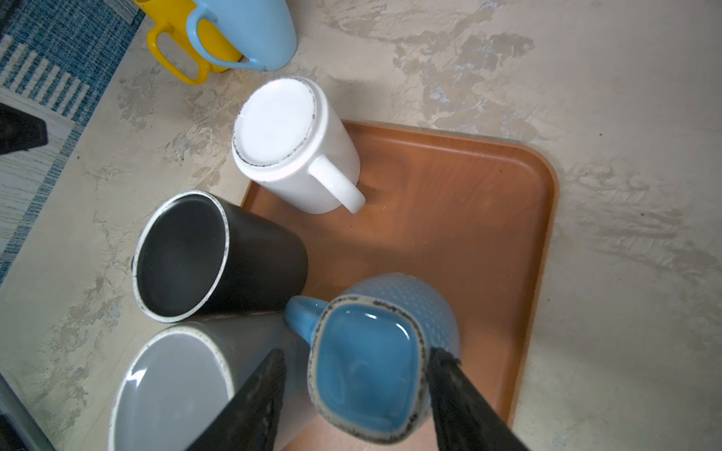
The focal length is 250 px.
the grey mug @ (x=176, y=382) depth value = 0.122 meters
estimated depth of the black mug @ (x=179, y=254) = 0.164 meters
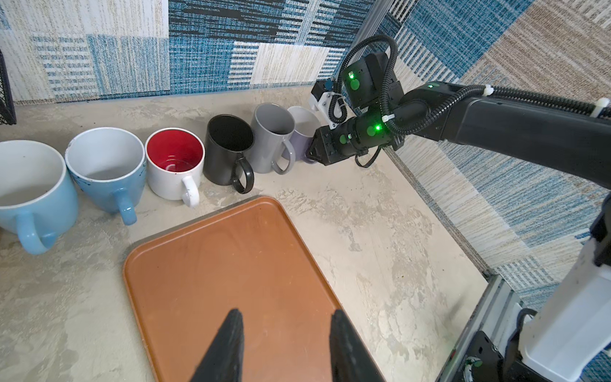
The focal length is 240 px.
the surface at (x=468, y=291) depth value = 0.603 meters
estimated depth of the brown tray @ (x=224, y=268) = 0.386 meters
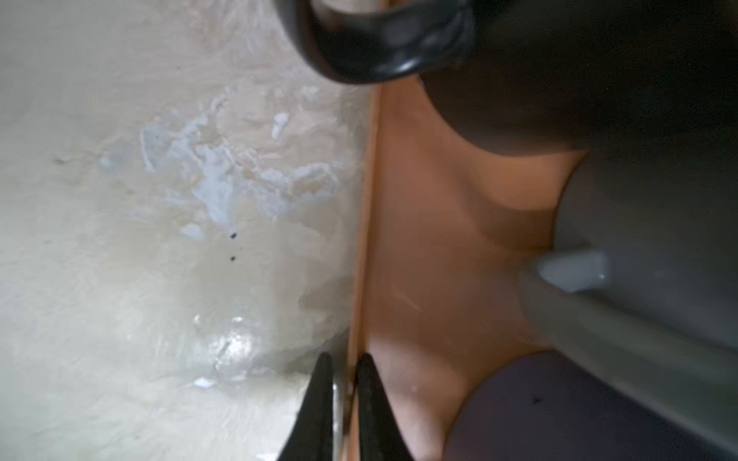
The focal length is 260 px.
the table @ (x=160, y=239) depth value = 0.090 meters
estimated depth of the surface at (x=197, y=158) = 0.088 meters
